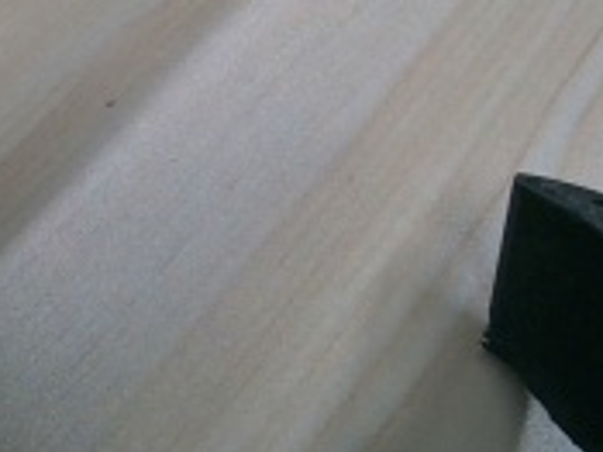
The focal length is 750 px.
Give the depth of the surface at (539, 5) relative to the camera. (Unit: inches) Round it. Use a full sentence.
The z-distance from the camera to the surface at (539, 5) is 6 in.
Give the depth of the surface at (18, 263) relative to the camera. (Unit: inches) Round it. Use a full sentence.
The z-distance from the camera to the surface at (18, 263) is 4 in.
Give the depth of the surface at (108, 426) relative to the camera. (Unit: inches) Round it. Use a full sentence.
The z-distance from the camera to the surface at (108, 426) is 4 in.
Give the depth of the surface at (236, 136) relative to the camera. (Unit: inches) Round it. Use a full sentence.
The z-distance from the camera to the surface at (236, 136) is 5 in.
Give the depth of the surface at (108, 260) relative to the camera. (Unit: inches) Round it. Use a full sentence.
The z-distance from the camera to the surface at (108, 260) is 4 in.
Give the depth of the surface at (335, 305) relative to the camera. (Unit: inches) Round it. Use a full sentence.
The z-distance from the camera to the surface at (335, 305) is 4 in.
